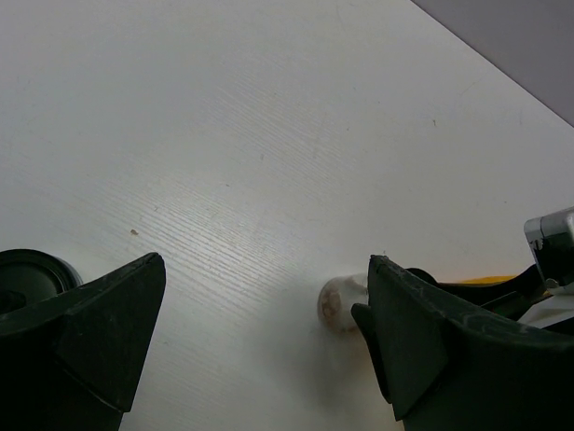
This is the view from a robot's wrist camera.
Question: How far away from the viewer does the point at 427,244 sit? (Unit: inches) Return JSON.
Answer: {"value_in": 17.7}

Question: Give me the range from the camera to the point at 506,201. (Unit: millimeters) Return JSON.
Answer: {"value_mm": 518}

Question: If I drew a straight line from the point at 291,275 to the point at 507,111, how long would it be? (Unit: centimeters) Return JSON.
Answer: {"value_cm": 44.1}

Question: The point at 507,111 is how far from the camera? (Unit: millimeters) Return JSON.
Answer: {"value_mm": 564}

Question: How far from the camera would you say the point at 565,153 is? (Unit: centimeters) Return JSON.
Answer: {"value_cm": 59.2}

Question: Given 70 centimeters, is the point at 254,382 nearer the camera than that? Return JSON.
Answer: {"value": true}

